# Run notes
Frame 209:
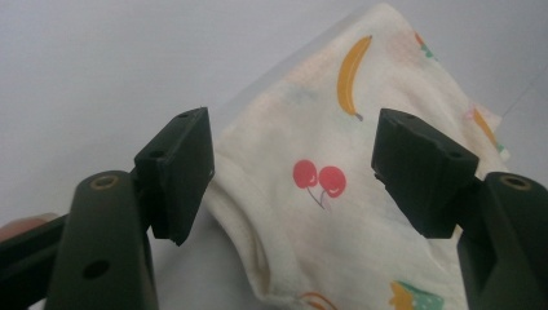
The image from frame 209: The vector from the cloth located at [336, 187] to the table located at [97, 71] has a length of 13.3 cm.
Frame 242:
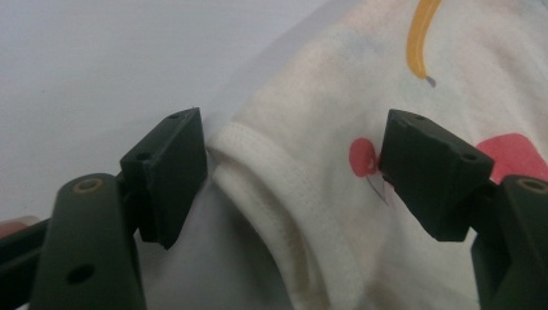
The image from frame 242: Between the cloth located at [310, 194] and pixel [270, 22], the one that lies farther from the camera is pixel [270, 22].
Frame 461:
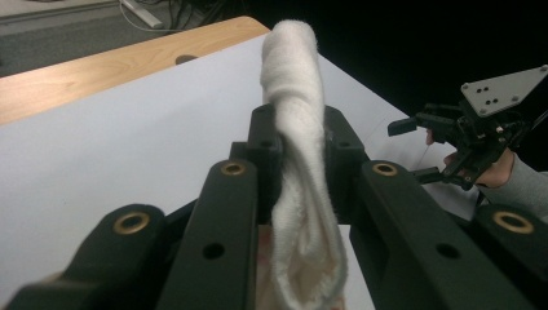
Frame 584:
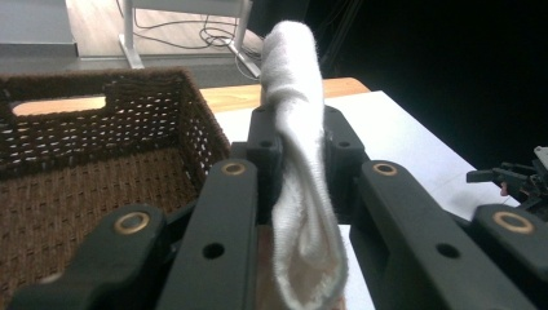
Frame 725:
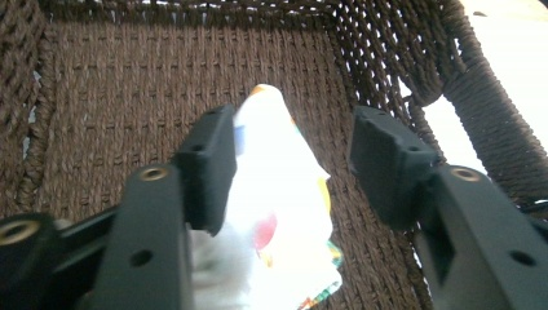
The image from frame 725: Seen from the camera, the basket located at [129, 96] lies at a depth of 20.3 cm.
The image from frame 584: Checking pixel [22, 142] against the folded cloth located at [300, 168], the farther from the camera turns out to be pixel [22, 142].
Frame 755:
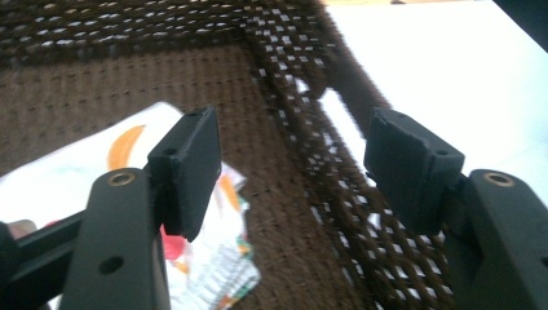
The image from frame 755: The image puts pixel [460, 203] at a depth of 7.5 cm.
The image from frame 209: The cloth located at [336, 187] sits 13.8 cm from the camera.
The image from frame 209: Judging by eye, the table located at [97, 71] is 14.0 cm from the camera.
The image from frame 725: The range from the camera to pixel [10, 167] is 15.9 cm.
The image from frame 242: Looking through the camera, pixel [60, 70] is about 9.6 cm away.
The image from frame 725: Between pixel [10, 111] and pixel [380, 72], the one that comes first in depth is pixel [10, 111].
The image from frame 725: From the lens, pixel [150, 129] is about 19.8 cm away.
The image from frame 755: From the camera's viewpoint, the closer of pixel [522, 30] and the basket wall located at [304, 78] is the basket wall located at [304, 78].
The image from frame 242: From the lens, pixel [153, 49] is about 10.2 cm away.
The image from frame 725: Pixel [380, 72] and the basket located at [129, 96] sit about 19.7 cm from each other.
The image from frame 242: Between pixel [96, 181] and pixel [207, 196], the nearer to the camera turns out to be pixel [96, 181].
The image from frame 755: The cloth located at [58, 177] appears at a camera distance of 18.6 cm.
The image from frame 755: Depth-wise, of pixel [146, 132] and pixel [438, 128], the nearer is pixel [146, 132].
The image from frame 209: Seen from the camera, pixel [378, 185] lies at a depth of 13.9 cm.
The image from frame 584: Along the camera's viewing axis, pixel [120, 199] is 32.2 cm out.
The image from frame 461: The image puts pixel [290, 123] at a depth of 9.8 cm.
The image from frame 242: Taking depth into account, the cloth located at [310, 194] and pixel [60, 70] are 9.5 cm apart.
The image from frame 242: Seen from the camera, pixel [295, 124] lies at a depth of 8.5 cm.
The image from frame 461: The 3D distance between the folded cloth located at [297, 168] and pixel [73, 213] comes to 26.5 cm.
